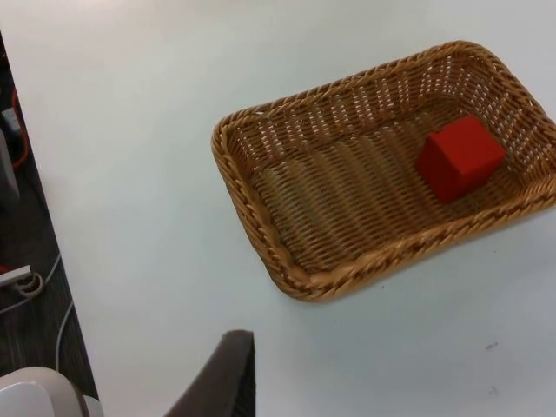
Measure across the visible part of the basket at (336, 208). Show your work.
Actual size ≈ 29.6 cm
Edge pixels: (241, 222), (538, 105)
Apparent size = √((538 − 241)² + (222 − 105)²) = 319 px
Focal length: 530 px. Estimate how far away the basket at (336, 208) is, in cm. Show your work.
Distance = focal length × actual size ÷ apparent size = 530 × 29.6 ÷ 319 = 49.2 cm
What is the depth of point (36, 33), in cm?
62.1
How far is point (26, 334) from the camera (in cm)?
121.8
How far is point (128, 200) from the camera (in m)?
0.511
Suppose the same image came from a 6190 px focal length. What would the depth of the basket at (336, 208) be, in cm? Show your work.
Distance = focal length × actual size ÷ apparent size = 6190 × 29.6 ÷ 319 = 574.4 cm
